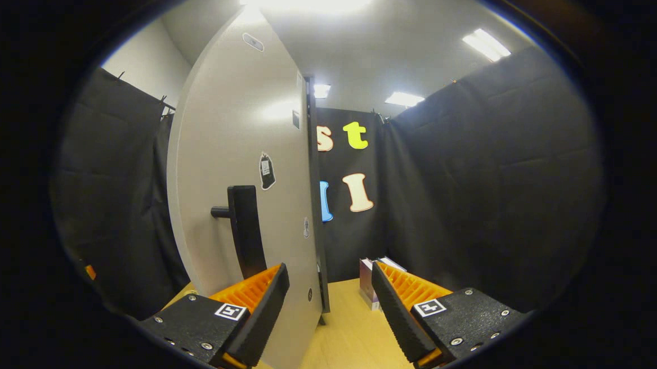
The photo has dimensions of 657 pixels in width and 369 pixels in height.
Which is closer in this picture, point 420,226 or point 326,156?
point 420,226

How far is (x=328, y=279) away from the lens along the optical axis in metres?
1.034

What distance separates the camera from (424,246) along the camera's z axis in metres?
0.925

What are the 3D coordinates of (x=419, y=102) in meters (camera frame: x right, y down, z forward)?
(0.628, -0.638, 0.993)

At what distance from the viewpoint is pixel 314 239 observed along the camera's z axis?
439mm

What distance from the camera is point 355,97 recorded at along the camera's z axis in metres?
2.640

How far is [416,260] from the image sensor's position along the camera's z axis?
94.4 centimetres

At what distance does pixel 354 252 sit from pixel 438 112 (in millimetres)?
1153

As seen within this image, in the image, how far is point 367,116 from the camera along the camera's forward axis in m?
1.416

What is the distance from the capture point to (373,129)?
138.7cm

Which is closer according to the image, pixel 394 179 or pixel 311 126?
pixel 311 126

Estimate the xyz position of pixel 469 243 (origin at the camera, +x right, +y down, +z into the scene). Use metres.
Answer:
(0.745, 0.352, 0.677)

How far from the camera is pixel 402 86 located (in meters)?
2.254

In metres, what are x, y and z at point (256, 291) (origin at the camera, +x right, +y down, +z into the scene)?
(-0.049, 0.083, 0.094)

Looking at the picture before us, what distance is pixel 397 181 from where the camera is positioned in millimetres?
1182

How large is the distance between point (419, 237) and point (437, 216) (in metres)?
0.193

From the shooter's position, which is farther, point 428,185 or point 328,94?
point 328,94

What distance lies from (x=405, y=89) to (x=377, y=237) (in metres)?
2.621

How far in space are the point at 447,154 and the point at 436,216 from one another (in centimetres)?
41.3

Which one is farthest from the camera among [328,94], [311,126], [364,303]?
[328,94]

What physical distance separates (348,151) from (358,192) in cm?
34.4

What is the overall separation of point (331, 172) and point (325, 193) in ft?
0.531

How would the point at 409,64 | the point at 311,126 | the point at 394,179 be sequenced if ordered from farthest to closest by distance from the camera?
the point at 409,64, the point at 394,179, the point at 311,126
